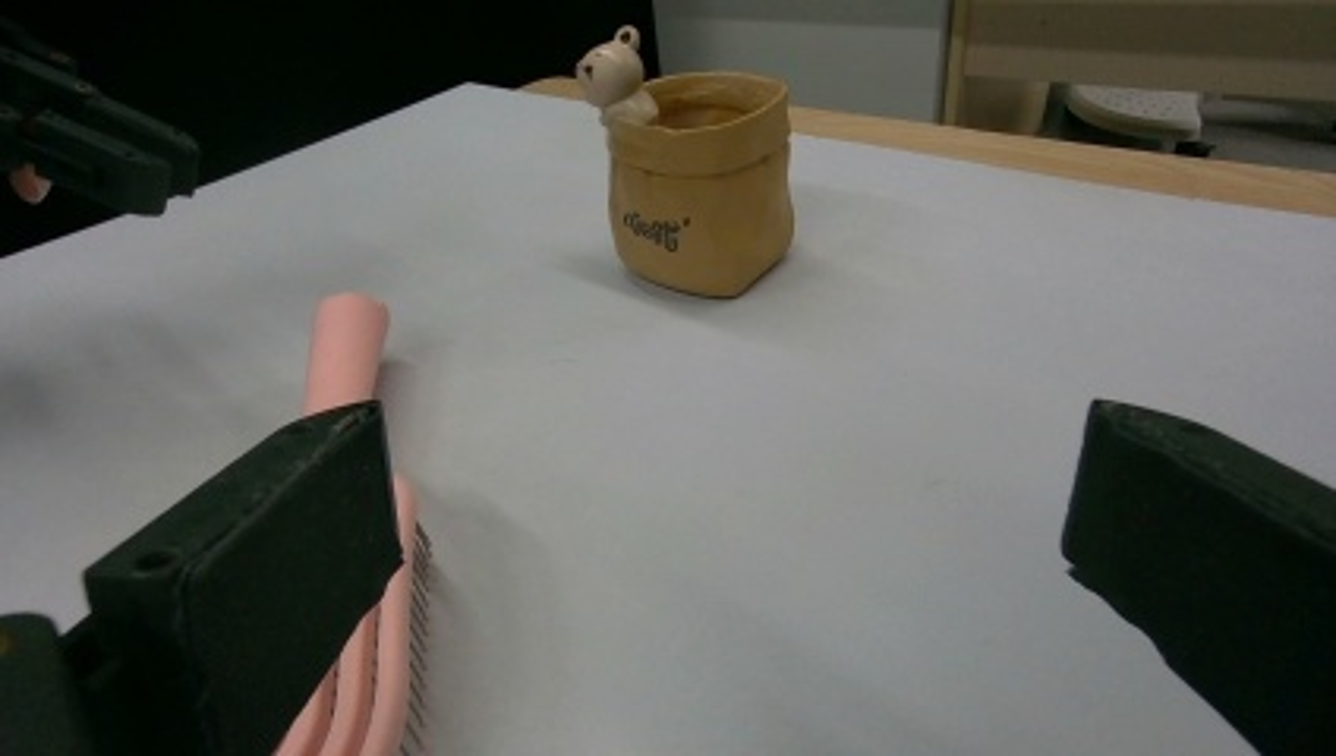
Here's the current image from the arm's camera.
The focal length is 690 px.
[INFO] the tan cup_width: 7.4 centimetres
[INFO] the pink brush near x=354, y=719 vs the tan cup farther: the tan cup
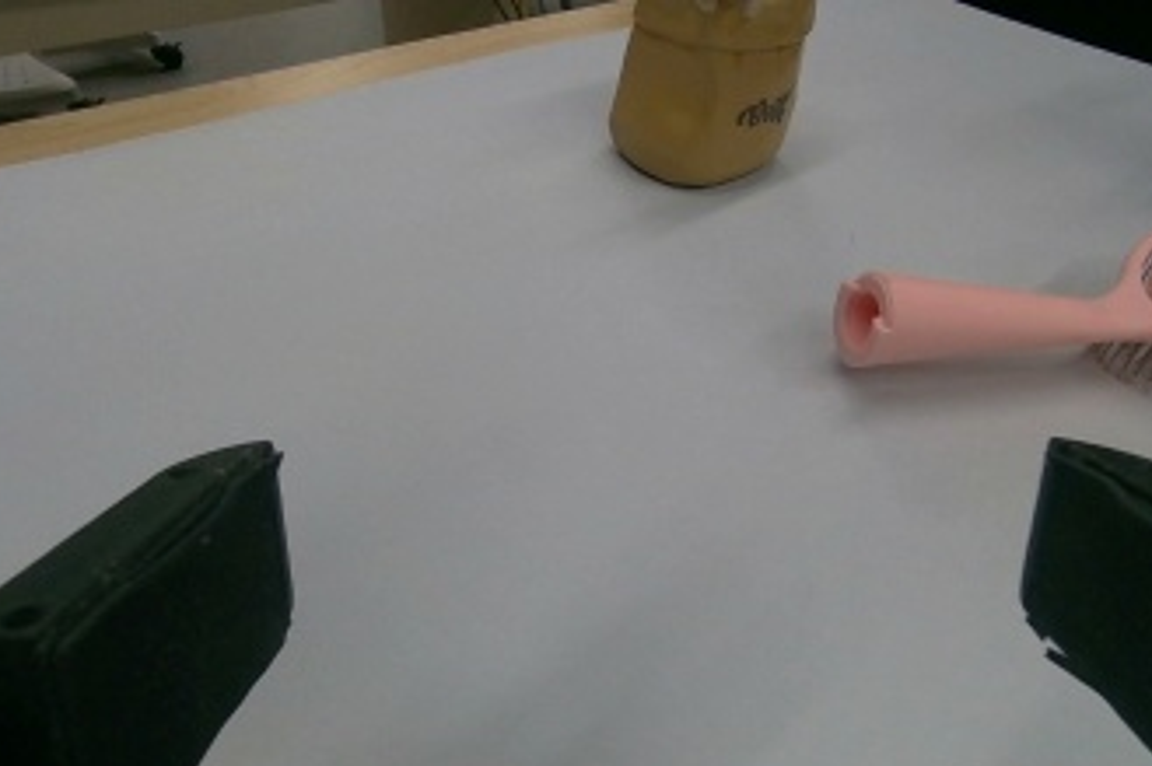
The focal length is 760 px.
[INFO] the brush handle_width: 2.2 centimetres
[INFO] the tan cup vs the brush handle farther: the tan cup
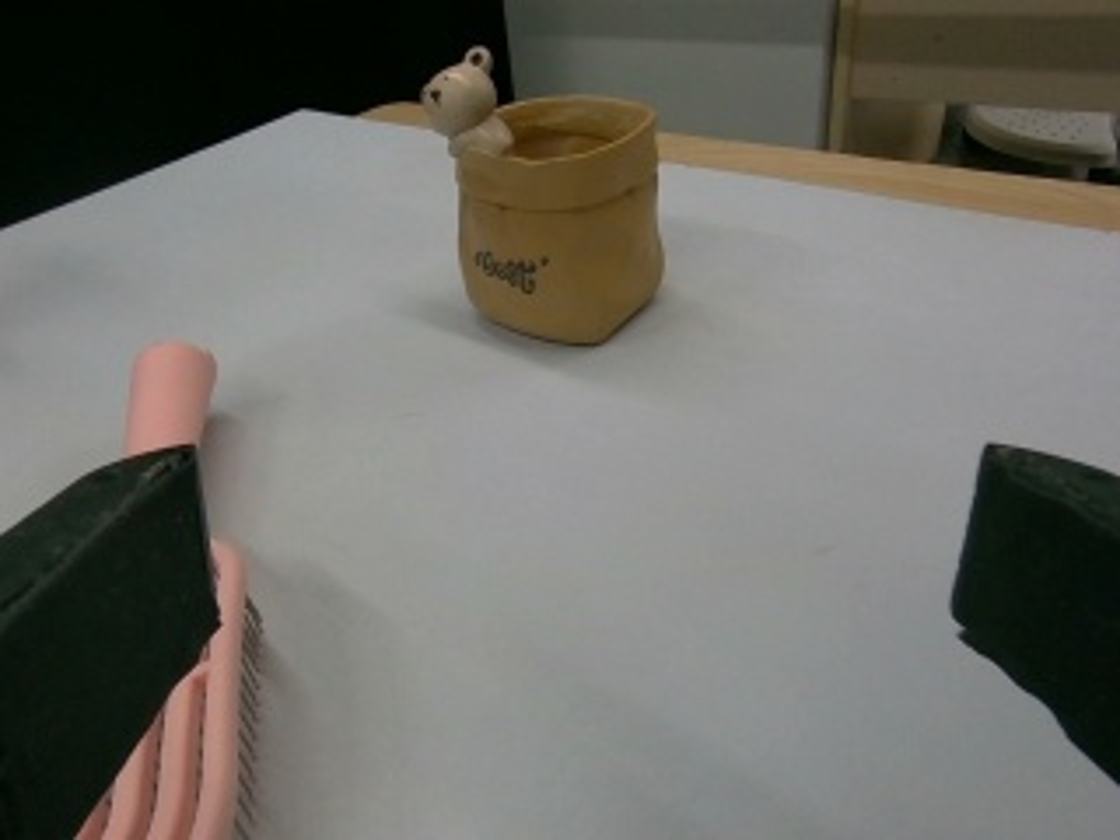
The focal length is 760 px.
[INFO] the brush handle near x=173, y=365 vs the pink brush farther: the brush handle
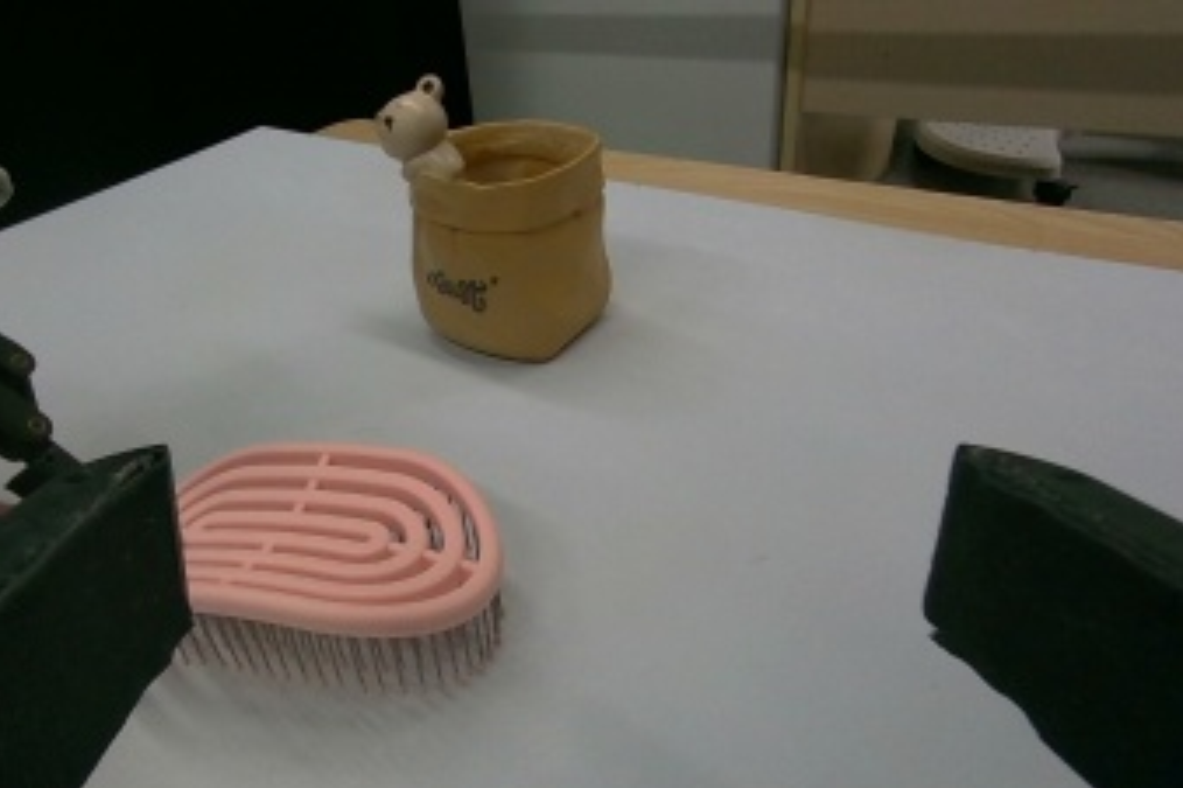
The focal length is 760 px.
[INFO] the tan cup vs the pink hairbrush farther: the tan cup
